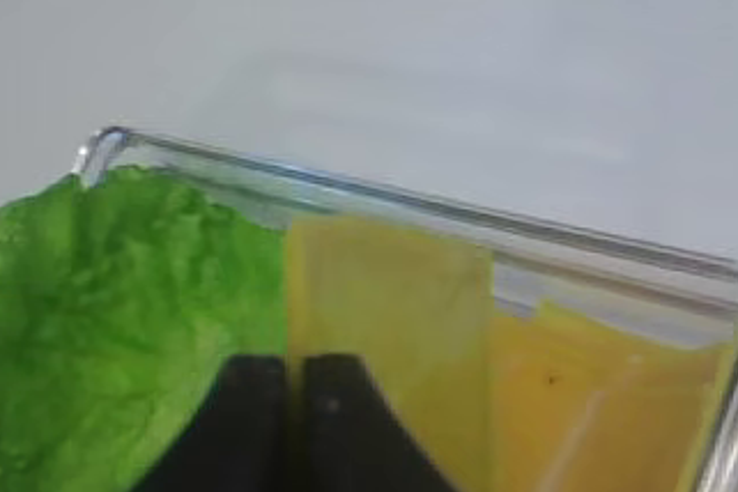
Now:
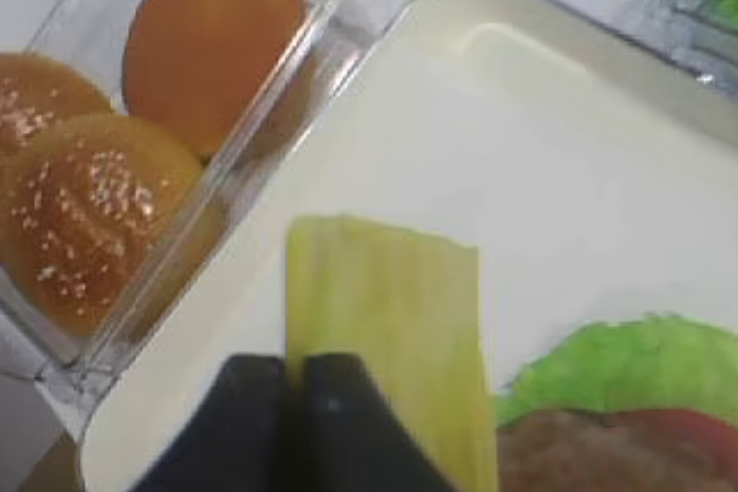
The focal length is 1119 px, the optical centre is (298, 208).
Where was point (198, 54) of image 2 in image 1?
out of view
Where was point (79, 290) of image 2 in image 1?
out of view
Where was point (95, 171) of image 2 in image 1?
out of view
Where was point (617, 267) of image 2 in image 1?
out of view
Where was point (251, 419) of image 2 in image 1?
on the gripper
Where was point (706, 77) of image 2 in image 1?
out of view
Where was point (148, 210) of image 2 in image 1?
out of view
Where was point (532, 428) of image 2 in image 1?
out of view
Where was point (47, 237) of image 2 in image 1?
out of view
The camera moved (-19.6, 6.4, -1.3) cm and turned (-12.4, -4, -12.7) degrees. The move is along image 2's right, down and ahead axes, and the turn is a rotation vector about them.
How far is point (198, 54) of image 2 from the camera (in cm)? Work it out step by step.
Same point in image 1: out of view, so can't triangulate
Depth ~ 47.0 cm
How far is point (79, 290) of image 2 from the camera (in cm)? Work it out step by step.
Same point in image 1: out of view, so can't triangulate
Depth ~ 44.6 cm
